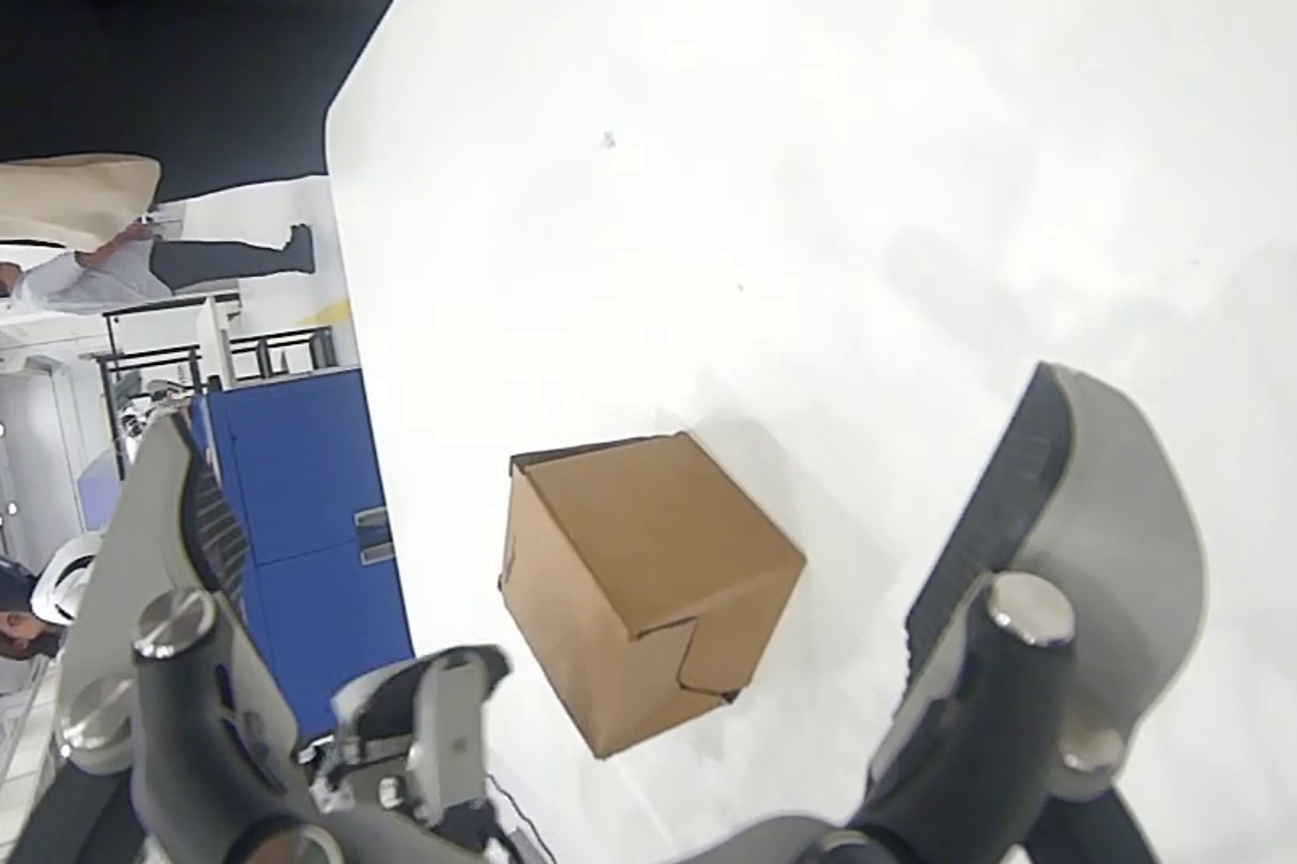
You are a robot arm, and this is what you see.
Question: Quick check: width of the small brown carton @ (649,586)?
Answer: 10.5 centimetres

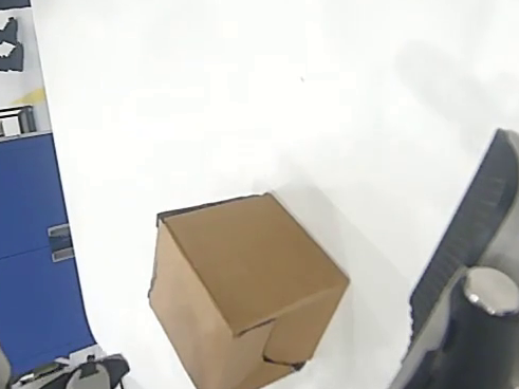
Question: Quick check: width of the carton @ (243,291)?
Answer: 10.6 centimetres

